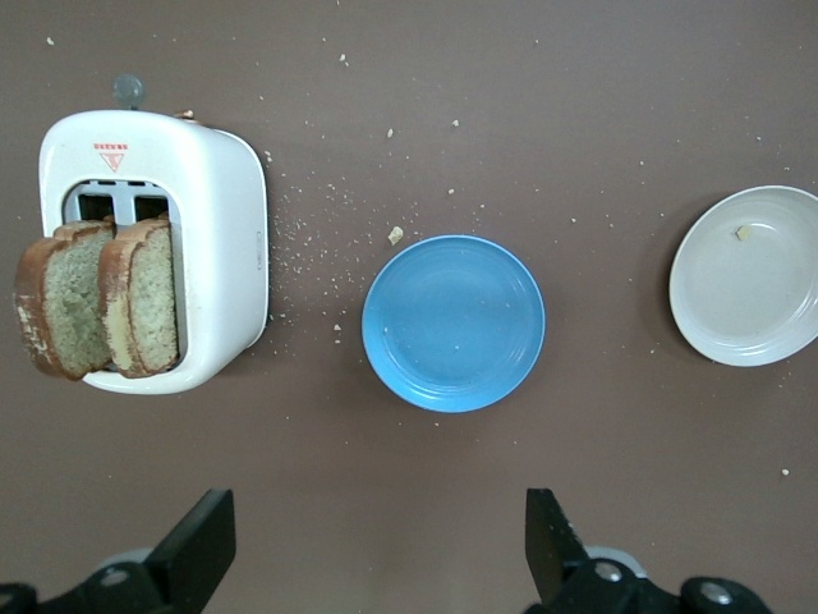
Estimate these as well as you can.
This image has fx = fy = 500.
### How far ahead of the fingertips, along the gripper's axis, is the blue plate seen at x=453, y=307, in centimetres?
Something like 39.1 cm.

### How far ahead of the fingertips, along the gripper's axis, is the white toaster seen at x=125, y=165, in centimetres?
Something like 21.0 cm.

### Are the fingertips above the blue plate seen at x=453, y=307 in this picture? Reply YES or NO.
NO.

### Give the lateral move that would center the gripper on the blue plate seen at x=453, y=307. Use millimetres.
I'd say 54 mm right.

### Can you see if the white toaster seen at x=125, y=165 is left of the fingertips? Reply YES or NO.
YES

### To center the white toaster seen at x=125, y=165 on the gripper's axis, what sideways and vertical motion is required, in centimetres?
Go 20.1 cm left and 15.2 cm up.

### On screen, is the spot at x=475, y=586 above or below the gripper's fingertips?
In the camera image, the spot at x=475, y=586 is below the gripper's fingertips.

